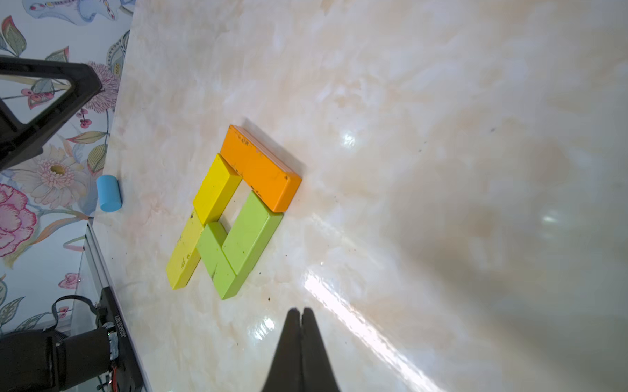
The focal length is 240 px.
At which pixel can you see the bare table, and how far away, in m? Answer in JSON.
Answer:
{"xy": [448, 154], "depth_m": 0.121}

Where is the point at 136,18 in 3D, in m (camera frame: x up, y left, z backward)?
(0.300, 0.324, -0.408)

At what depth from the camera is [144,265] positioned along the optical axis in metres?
0.329

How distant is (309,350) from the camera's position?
72mm

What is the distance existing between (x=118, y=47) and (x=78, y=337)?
1.631 ft

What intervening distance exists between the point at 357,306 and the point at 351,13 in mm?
178

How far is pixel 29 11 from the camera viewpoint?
1.212 feet

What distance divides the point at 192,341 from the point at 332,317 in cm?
18.4

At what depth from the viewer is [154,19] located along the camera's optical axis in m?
0.356

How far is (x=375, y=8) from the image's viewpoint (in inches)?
5.81

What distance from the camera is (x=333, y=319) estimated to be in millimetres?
153

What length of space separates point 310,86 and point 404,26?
0.223 ft

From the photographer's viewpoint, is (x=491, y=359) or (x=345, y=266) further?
(x=345, y=266)

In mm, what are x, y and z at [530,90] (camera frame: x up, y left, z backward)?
(43, -94, -105)

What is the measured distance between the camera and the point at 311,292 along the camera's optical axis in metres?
0.164

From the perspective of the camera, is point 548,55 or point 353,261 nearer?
point 548,55

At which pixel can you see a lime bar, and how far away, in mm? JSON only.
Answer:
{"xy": [218, 261], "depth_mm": 203}

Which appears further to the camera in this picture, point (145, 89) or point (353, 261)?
point (145, 89)

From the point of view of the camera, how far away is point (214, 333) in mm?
225
